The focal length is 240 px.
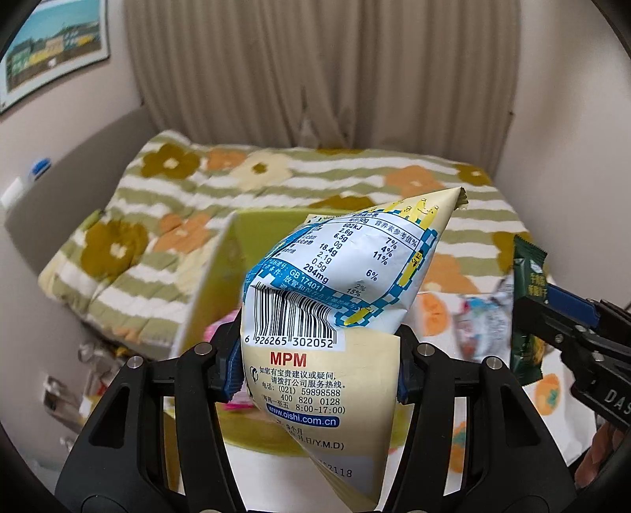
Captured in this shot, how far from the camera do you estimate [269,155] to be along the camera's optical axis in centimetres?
108.4

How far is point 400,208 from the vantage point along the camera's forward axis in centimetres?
8.3

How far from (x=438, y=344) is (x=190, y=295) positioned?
605mm

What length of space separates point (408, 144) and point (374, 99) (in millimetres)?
327

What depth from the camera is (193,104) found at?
1.11 meters

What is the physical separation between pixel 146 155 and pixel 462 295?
4.333 ft

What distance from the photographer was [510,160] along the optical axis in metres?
0.98

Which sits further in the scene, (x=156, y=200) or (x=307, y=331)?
(x=156, y=200)

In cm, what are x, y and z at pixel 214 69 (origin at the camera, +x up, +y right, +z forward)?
(93.1, -54.1, 98.2)

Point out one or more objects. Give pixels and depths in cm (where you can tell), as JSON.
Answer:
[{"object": "packet", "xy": [528, 280]}, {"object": "green box", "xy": [213, 276], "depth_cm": 29.9}]

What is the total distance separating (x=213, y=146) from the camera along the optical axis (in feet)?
3.89

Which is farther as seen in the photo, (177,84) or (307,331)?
(177,84)

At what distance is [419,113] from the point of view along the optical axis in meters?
1.09

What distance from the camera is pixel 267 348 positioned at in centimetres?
7.4

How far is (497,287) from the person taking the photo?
32.3 cm

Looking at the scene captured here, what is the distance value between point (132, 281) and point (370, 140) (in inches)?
51.03

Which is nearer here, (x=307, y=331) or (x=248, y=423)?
(x=307, y=331)

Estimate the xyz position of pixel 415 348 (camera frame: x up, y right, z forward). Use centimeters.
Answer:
(-3.8, 3.6, 7.7)
